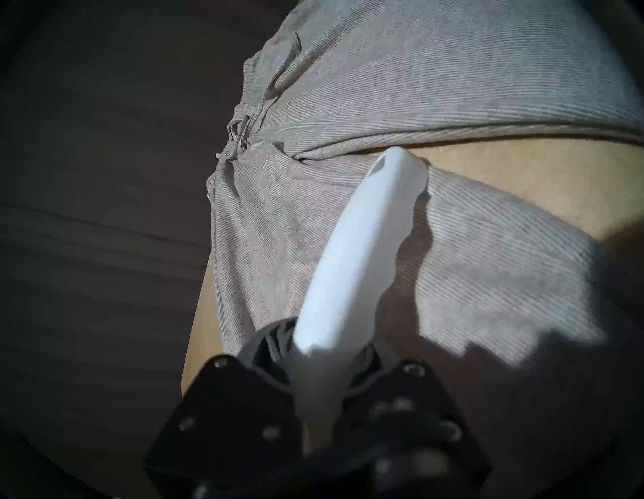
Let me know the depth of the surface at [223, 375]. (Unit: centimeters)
7.1 cm.
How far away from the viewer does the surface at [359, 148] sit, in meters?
0.136 m.
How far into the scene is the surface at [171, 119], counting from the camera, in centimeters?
84.2 cm.
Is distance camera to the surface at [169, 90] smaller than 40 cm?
No.
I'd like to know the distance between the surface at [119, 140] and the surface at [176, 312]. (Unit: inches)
31.0 in.
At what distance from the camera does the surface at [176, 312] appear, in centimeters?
112.2 cm.
